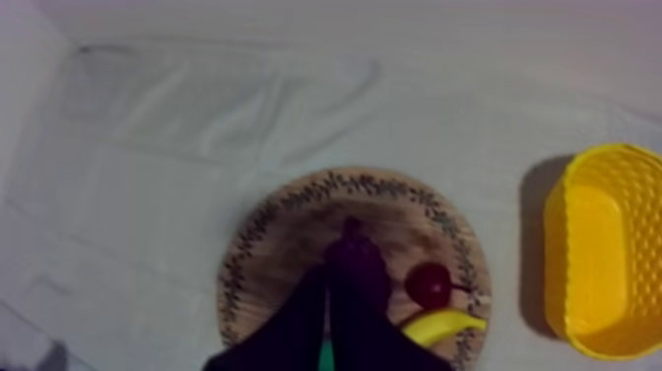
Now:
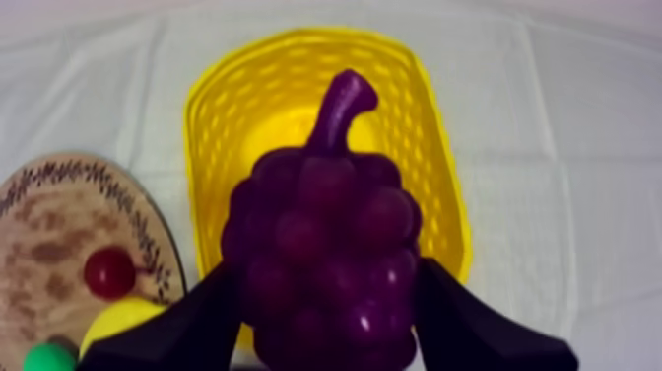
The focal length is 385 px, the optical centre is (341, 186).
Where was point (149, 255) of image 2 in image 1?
[466, 275]
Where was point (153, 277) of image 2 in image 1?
[466, 294]
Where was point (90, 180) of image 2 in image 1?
[415, 201]
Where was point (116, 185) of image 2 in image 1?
[443, 213]
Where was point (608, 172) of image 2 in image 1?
out of view
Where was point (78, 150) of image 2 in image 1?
[398, 168]
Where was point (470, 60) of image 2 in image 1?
out of view
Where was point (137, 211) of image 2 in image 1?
[461, 239]
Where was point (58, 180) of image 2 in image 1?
[376, 190]
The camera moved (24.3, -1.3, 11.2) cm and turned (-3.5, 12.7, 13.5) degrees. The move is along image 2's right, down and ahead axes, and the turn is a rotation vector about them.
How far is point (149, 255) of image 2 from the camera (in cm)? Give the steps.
Match in image 1: (466, 275)
Lens distortion: too large to triangulate
Depth ~ 32.1 cm
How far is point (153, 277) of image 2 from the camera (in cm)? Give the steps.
Match in image 1: (466, 294)
Lens distortion: too large to triangulate
Depth ~ 31.6 cm
